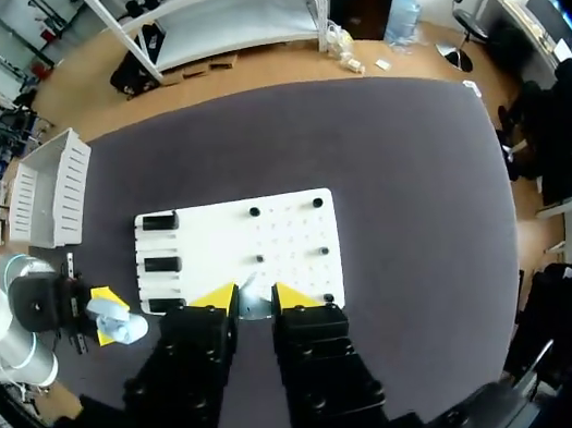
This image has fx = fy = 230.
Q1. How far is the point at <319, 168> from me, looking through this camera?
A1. Its depth is about 30.8cm.

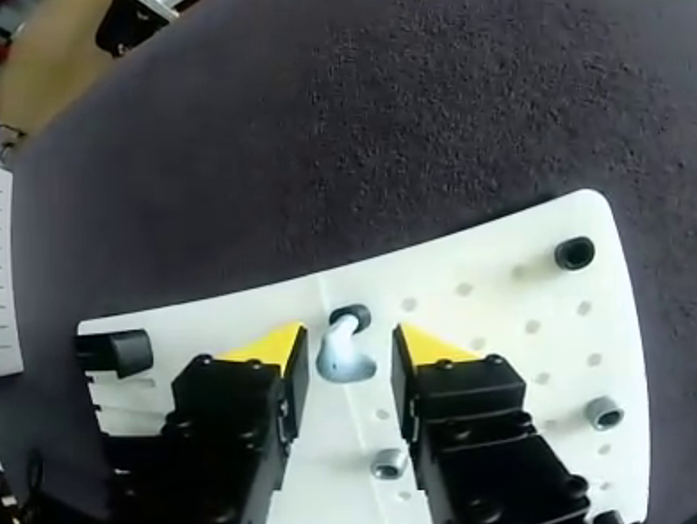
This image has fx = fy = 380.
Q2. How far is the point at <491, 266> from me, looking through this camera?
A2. Its depth is about 12.6cm.

